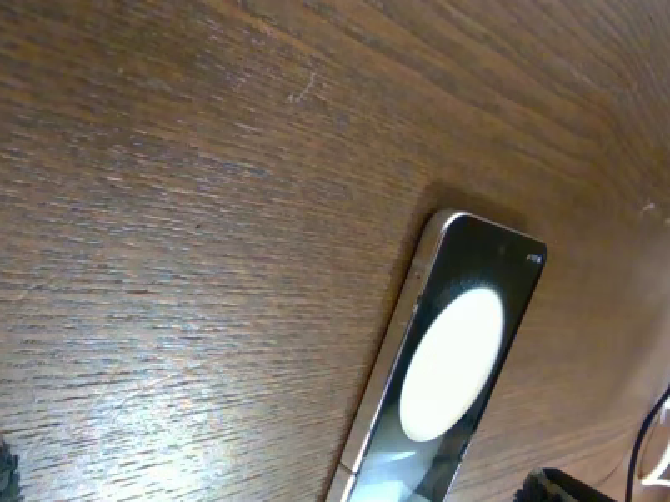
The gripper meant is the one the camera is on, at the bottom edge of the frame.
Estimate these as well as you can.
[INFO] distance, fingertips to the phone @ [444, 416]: 0.109 m
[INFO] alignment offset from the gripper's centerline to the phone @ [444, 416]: right by 0.058 m / down by 0.046 m
